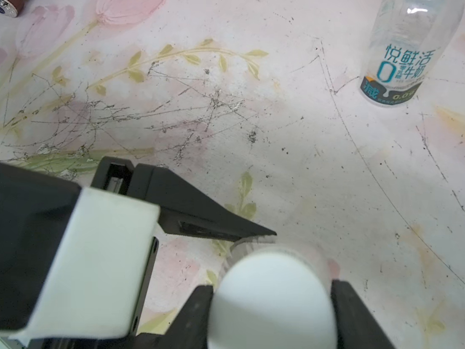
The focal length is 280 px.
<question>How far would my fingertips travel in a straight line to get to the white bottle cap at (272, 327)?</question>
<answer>1.0 cm</answer>
